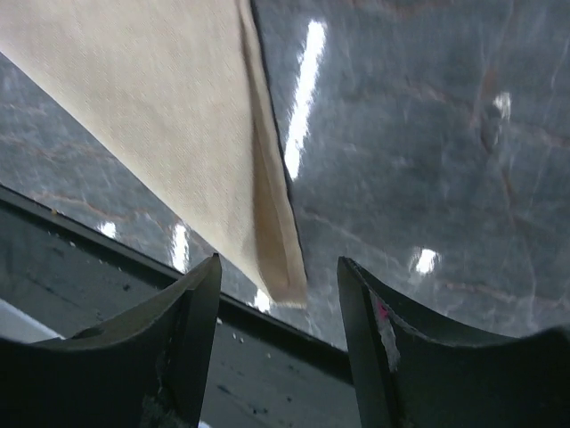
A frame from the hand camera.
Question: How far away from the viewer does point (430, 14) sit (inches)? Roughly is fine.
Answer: 5 in

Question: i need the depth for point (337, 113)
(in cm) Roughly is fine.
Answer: 15 cm

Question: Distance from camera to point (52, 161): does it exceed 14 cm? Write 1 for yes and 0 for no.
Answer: 1

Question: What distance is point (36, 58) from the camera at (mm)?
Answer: 191 mm

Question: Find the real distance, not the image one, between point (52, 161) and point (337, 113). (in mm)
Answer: 204 mm

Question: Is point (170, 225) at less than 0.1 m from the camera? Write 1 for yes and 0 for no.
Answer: 0

